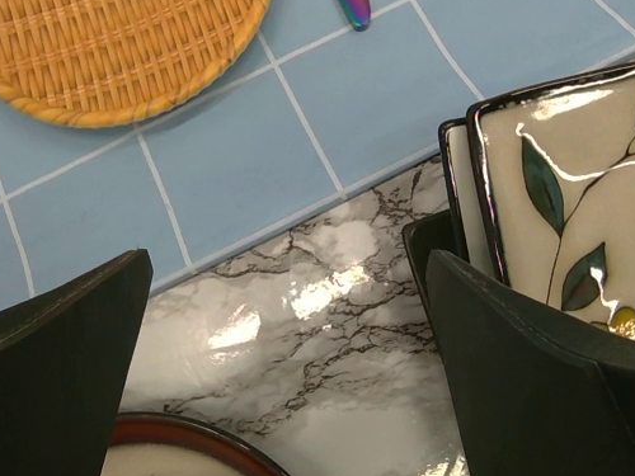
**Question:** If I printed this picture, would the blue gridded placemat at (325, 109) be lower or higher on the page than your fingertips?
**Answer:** Higher

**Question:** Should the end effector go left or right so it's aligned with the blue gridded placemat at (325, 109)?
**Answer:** Right

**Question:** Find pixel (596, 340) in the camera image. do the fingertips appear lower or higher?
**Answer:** Higher

